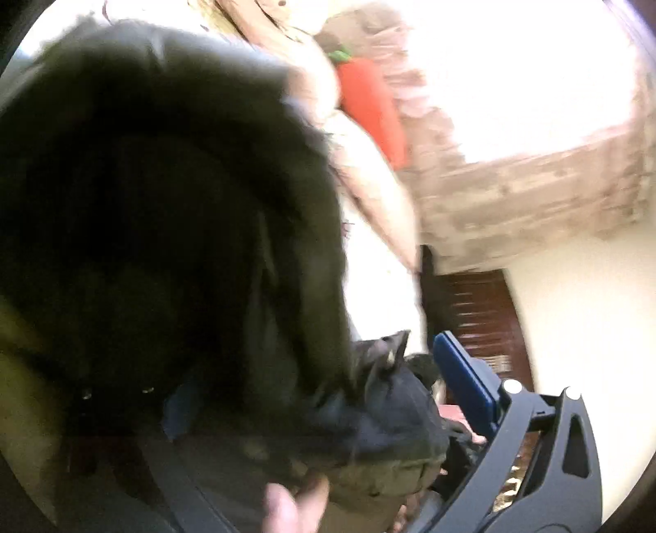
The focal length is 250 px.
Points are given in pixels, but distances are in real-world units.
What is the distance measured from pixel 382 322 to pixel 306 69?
68.1 cm

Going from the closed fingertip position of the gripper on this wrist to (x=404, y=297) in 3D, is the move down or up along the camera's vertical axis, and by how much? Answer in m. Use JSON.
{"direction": "down", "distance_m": 0.092}

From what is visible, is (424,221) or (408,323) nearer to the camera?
(408,323)

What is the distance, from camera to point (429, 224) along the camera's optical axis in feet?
4.055

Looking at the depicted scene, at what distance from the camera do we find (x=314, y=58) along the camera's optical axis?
1.752 feet

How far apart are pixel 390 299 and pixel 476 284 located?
1.041 m

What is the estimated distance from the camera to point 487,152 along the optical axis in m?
0.900

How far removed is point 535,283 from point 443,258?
0.675 m

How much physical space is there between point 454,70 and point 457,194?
0.611 m

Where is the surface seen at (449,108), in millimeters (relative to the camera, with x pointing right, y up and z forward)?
(494, 622, 792)

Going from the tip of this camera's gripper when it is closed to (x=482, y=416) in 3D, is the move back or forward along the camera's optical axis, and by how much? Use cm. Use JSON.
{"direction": "back", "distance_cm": 6.6}

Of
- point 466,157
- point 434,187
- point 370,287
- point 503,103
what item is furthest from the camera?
point 434,187

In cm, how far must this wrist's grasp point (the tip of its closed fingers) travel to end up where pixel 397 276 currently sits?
76.1

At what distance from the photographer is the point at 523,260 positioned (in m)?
1.314

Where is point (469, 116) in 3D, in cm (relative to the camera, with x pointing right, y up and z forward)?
(58.6, 60.4, 79.6)

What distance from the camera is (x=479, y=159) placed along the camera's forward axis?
3.066 feet

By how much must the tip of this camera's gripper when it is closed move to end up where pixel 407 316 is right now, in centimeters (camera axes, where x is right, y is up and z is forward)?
(27.8, -15.5, 70.0)

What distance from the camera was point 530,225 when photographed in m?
1.113

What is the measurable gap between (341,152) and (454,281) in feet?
4.123

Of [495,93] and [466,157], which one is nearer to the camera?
[495,93]

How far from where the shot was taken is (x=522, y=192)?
994 millimetres

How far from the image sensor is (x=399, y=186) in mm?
910

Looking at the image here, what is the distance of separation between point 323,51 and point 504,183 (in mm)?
1016

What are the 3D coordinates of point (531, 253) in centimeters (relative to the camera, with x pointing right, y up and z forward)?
(133.4, 5.8, 124.9)

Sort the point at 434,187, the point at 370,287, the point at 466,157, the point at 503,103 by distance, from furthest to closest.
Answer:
the point at 434,187 → the point at 466,157 → the point at 503,103 → the point at 370,287

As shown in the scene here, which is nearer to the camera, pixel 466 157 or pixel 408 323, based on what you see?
pixel 408 323

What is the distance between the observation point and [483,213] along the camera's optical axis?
114.4 cm
